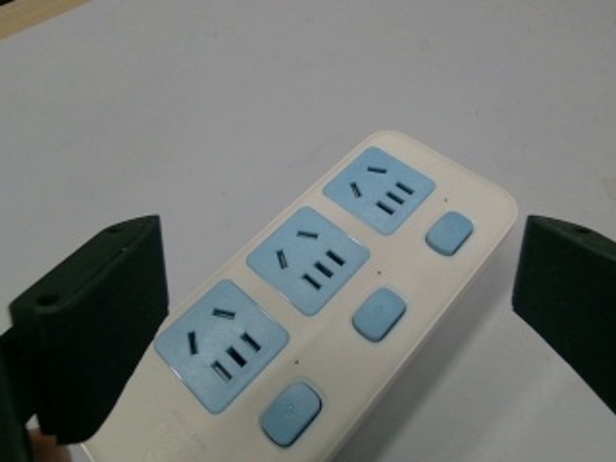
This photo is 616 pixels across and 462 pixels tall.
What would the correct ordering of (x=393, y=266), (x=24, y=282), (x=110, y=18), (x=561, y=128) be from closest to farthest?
(x=393, y=266), (x=24, y=282), (x=561, y=128), (x=110, y=18)

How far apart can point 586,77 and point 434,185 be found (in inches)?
5.80

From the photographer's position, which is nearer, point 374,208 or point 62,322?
point 62,322

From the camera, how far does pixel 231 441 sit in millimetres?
122

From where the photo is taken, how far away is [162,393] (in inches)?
5.13

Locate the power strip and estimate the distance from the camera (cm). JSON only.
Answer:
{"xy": [326, 280], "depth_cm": 14.7}

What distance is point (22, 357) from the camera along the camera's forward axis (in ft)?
0.219

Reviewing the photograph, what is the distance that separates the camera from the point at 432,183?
16.7 cm

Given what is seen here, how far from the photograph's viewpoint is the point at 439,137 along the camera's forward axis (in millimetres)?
219

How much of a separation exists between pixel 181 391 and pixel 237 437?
0.023 metres

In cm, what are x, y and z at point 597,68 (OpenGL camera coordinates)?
(16.9, 9.5, -24.1)

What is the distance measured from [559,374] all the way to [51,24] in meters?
0.381

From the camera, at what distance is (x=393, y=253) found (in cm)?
15.1

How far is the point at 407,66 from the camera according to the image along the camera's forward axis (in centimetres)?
25.2

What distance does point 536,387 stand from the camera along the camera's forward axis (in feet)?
0.496

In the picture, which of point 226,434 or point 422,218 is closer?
point 226,434

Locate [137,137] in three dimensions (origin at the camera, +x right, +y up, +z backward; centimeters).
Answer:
(-9.6, 5.3, -23.5)
